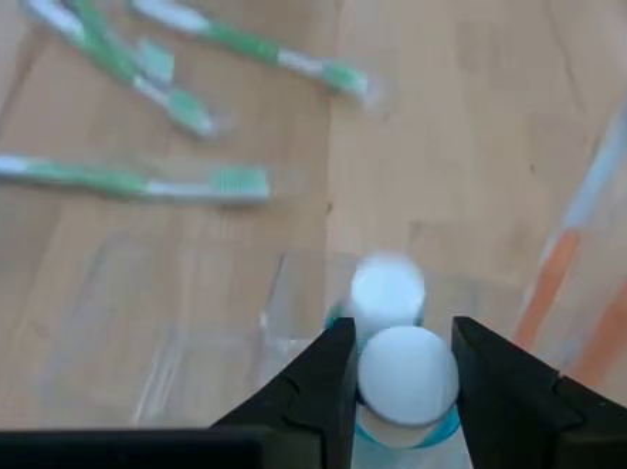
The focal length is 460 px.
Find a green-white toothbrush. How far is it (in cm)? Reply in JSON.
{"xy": [237, 184], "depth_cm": 24.7}
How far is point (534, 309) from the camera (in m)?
0.161
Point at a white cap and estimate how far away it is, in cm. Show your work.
Position in the image: (407, 381)
Endpoints: (407, 326), (407, 425)
Span in the image = 425 - 326 = 99 px
Actual span ~ 2.1 cm
Depth = focal length * actual span / span in the image = 460 * 2.1 / 99 = 9.8 cm
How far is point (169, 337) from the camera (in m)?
0.215
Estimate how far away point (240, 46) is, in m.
0.312
